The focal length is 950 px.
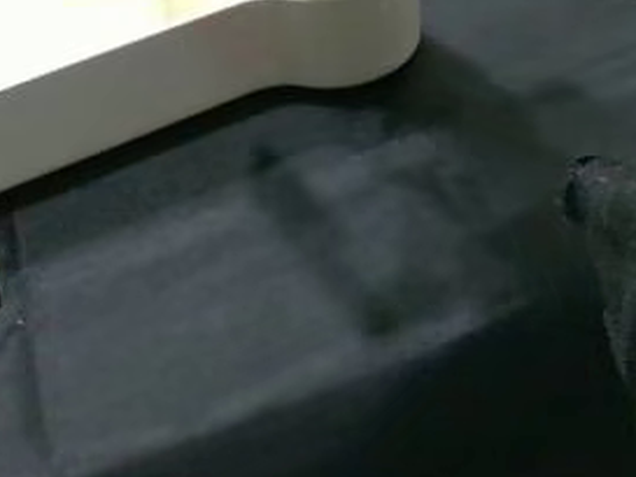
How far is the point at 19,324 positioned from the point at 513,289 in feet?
0.365

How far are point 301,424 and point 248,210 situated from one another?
6.2 centimetres

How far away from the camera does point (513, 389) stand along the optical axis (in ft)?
0.668

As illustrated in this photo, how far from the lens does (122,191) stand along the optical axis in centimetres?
25.2

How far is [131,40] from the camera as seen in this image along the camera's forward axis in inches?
10.31

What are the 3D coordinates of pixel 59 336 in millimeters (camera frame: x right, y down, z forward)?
(-59, 22, 215)

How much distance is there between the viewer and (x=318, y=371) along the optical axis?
0.647ft

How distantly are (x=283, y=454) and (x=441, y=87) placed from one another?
11.6 cm

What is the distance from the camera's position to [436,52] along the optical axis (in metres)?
0.277

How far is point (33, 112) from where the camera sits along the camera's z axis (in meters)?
0.257

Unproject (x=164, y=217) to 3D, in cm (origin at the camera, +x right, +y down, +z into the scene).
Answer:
(-3.9, -0.5, 24.0)

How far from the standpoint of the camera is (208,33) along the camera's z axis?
26.8 centimetres

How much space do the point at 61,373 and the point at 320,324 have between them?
0.057 m

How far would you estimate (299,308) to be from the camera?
0.691ft

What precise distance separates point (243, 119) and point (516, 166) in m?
0.078

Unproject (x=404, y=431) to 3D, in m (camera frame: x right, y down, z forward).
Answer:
(0.017, 0.038, 0.201)

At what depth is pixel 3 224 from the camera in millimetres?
249

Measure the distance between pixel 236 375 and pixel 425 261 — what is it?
0.161 ft
